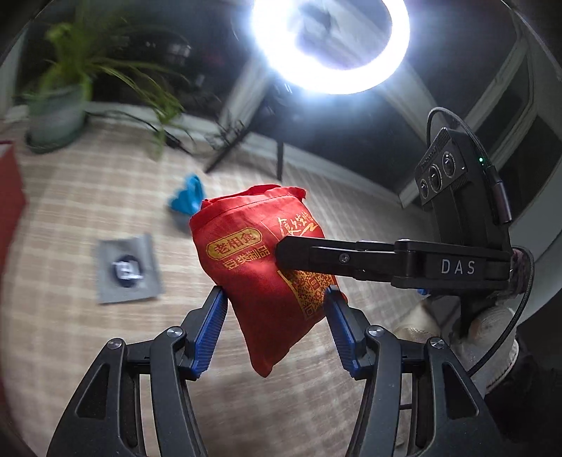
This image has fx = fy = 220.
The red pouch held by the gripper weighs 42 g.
What depth does the camera see the surface at 166,278 at? Roughly is fine.
approx. 214 mm
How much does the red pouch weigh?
42 g
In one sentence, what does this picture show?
A black gripper with blue fingertips holds a red and gold pouch over a checked tablecloth, under a glowing ring light.
Depth check: which is nearer the camera, the red cloth bag at 259,277 or the grey flat pouch at 128,268?
the red cloth bag
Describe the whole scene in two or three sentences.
A black gripper with blue-tipped fingers holds a red pouch with gold markings above a table covered in a checked cloth. A flat grey packet, a small blue object and a potted plant sit on the table, and a bright ring light glows above them. On the right is a black device marked DAS, with dark windows behind.
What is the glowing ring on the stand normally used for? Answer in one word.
Lighting
